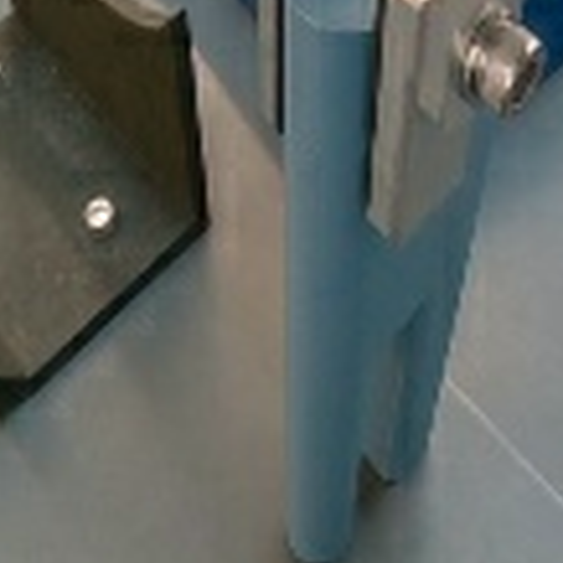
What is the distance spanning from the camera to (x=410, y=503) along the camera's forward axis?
9.76 inches

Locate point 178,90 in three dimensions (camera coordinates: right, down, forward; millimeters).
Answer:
(-32, -44, 253)

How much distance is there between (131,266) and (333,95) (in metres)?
0.16

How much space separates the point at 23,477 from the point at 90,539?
0.092ft

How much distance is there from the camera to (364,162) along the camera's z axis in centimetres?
14.2

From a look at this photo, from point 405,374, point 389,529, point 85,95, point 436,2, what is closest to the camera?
point 436,2

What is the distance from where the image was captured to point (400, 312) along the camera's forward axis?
18.7 cm

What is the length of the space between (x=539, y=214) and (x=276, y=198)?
9.8cm

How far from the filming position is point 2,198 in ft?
0.97

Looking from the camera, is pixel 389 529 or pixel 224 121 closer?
pixel 389 529

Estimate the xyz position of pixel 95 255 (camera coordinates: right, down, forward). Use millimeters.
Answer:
(-65, -7, 284)

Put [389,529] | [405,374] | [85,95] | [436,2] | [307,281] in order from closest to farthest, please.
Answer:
[436,2] < [307,281] < [405,374] < [389,529] < [85,95]

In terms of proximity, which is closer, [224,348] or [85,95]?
[224,348]

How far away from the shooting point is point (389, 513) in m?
0.25

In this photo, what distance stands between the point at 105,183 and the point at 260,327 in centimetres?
7.2

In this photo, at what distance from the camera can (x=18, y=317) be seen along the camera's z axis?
0.896 feet

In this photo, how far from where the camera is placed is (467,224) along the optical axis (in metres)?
0.19

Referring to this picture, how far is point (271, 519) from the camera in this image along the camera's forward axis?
0.25m

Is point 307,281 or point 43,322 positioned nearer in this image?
point 307,281

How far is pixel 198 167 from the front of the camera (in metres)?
0.28

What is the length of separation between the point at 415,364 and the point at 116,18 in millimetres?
128

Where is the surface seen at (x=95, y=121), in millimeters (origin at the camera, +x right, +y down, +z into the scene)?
(-71, -46, 312)

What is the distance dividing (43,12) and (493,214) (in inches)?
7.10
